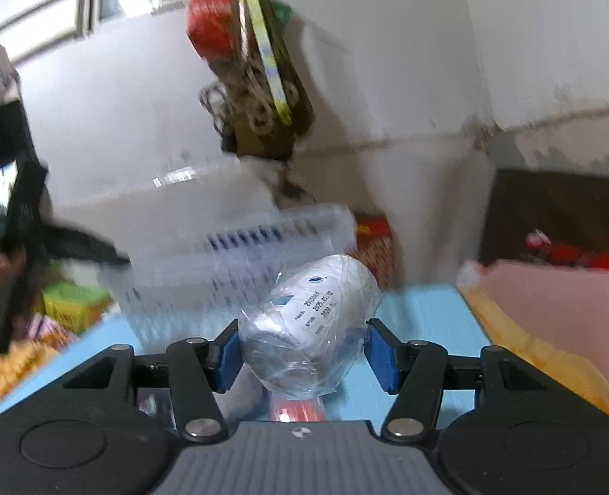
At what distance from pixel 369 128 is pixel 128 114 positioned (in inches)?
34.96

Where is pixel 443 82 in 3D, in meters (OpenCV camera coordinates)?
(0.537, -0.639, 1.151)

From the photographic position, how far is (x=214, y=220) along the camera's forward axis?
118.9 cm

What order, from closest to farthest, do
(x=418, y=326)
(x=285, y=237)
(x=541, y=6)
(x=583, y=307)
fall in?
(x=418, y=326)
(x=285, y=237)
(x=583, y=307)
(x=541, y=6)

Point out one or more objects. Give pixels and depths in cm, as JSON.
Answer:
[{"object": "roll", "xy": [310, 325], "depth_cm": 12.1}, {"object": "red packet", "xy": [296, 410], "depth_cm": 22.5}, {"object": "blue table", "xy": [420, 310], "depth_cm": 39.3}]

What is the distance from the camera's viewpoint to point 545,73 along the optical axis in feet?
2.686

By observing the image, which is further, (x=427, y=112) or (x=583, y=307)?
(x=427, y=112)

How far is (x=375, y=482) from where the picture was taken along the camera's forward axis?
0.043 metres

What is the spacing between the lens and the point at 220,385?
92mm

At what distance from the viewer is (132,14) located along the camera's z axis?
102.9 cm

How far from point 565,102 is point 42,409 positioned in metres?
1.225

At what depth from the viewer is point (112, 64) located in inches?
40.59

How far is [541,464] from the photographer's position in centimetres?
3.7

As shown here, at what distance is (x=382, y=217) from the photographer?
1.240 metres

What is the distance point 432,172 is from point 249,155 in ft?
2.269

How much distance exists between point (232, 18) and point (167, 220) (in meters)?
0.729

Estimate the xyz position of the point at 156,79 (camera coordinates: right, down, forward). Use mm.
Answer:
(-542, -613, 1065)

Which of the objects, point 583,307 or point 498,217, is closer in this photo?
point 583,307
